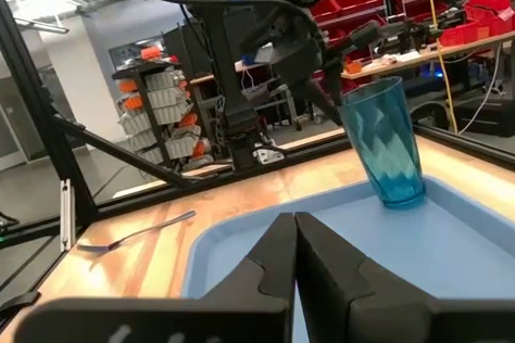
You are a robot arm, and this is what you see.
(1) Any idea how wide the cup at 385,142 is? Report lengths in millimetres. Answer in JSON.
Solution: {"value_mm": 70}
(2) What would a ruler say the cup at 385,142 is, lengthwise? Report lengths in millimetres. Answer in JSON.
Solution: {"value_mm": 170}
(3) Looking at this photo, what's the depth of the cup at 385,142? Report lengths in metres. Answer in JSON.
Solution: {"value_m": 0.431}
